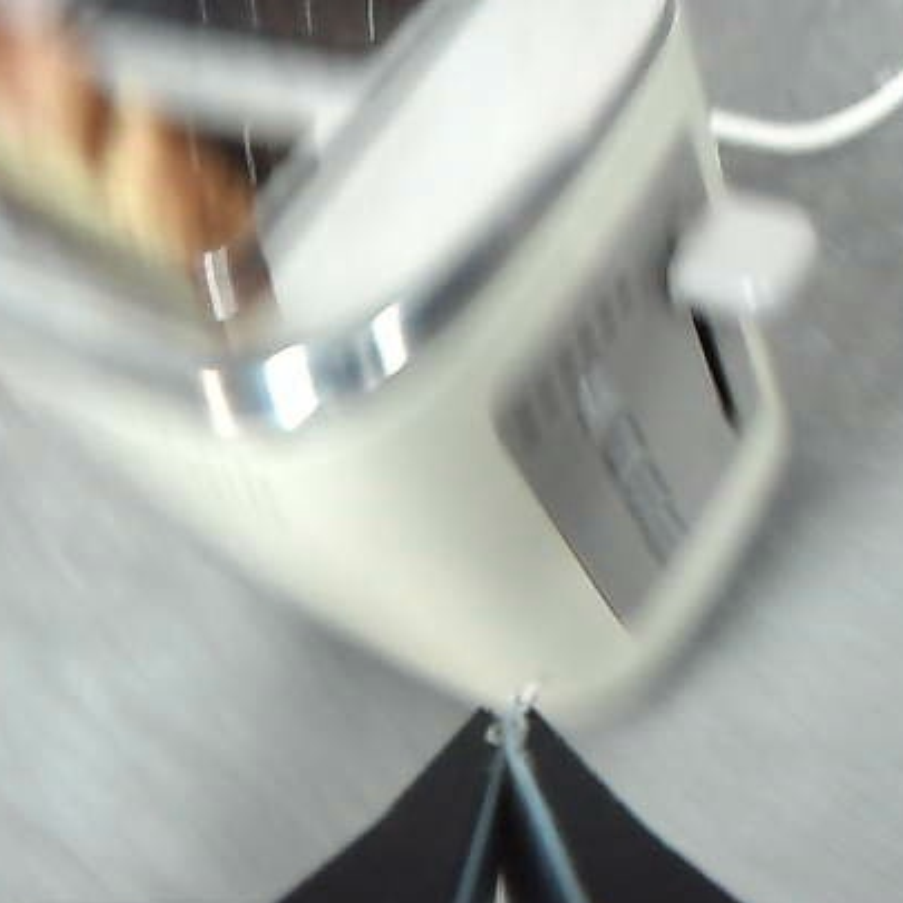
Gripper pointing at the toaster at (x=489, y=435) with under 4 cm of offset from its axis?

yes

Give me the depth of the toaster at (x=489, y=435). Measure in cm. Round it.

21 cm

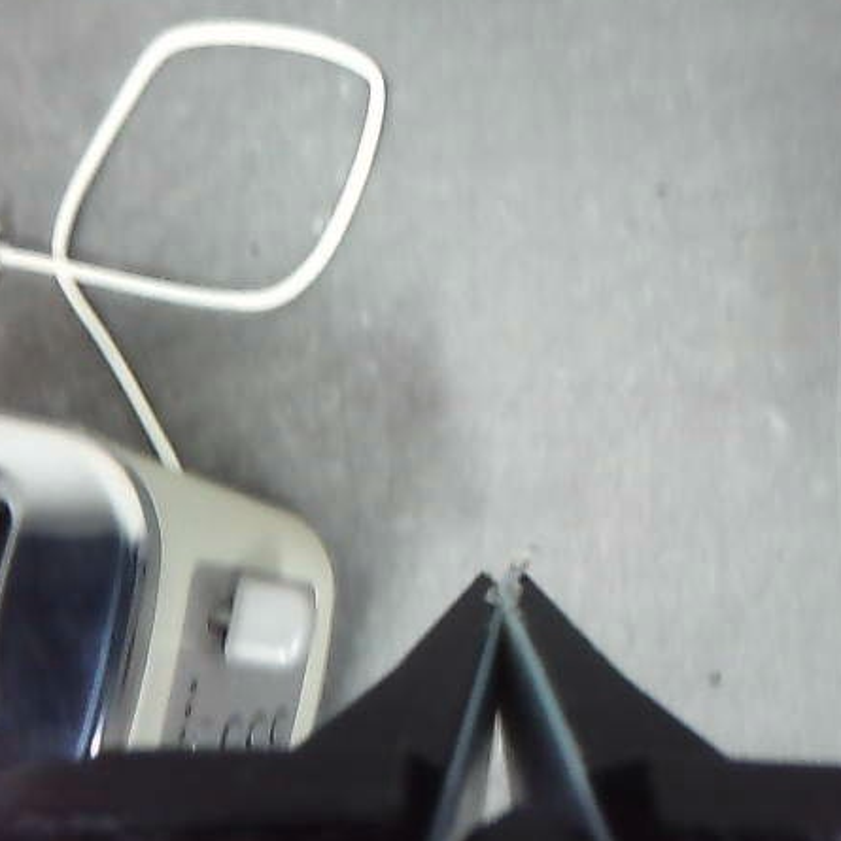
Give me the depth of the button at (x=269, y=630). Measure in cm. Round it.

29 cm

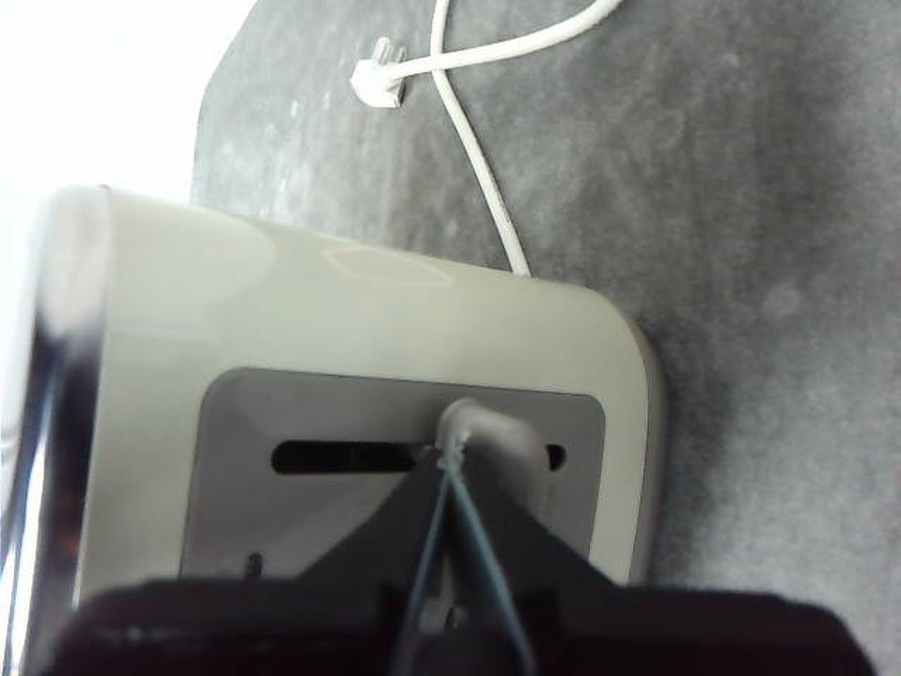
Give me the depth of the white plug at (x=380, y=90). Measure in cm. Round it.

41 cm

